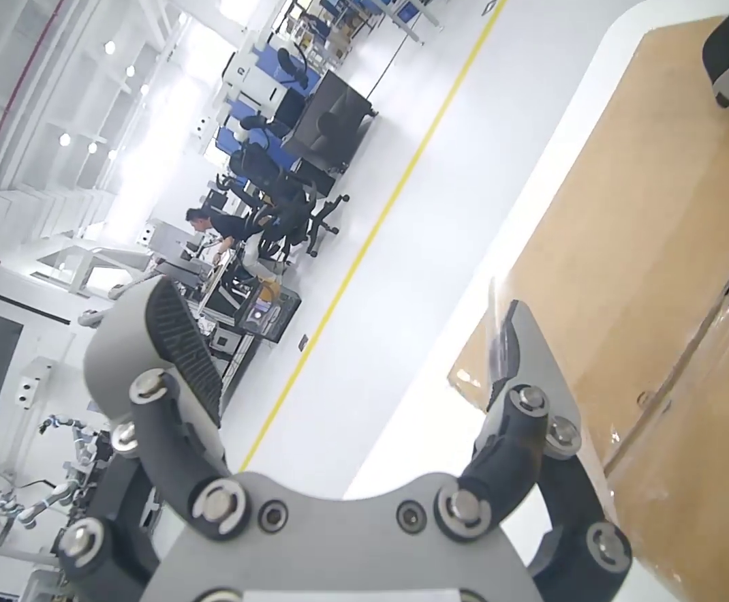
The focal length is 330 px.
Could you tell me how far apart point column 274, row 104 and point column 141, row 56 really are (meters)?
5.46 metres.
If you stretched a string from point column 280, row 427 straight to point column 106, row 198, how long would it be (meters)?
7.42 metres.
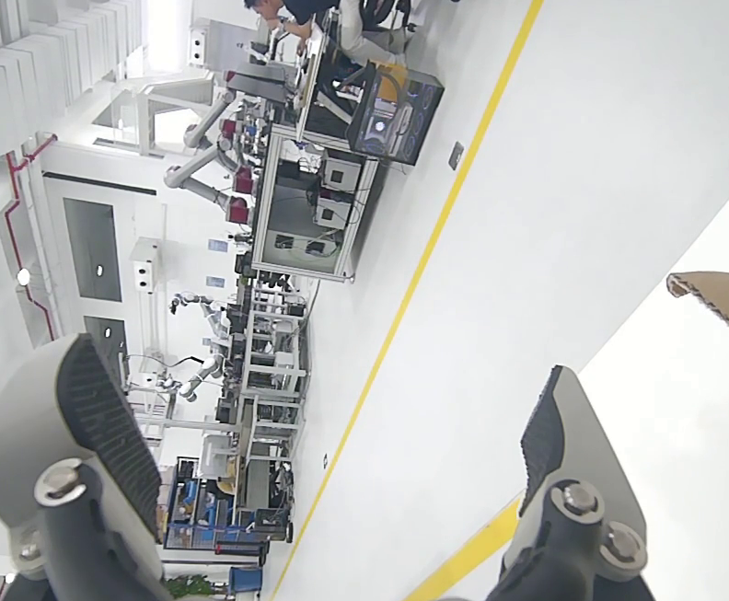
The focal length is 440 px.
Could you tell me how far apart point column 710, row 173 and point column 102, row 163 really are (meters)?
9.31 metres.
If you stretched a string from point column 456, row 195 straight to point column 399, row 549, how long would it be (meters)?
1.86 metres.
